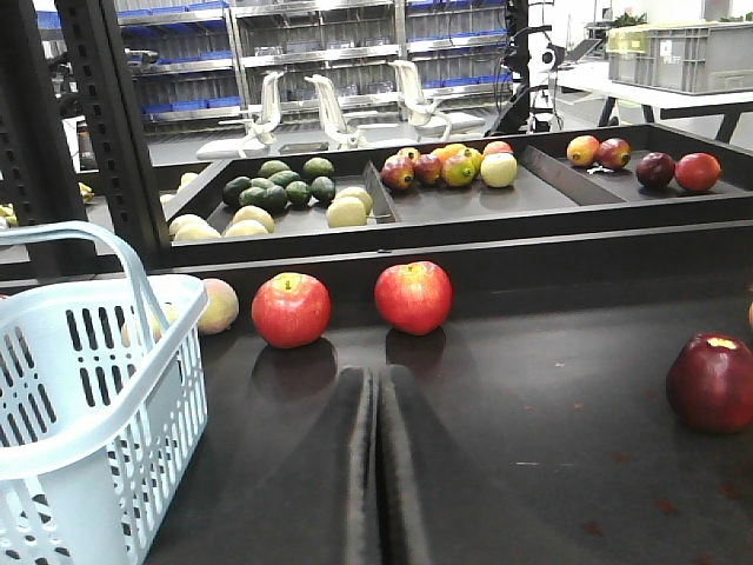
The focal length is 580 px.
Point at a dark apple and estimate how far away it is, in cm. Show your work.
Pixel: (712, 381)
Edges: (709, 333), (709, 431)
Size in the image = 431 - 333 = 98 px
Physical size ≈ 8.4 cm
Distance = focal length * physical size / size in the image = 580 * 8.4 / 98 = 49.7 cm
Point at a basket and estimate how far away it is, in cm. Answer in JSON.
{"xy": [82, 401], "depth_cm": 60.6}
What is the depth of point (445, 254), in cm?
81.6
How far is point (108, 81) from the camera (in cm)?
77.3
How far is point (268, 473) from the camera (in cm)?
52.0
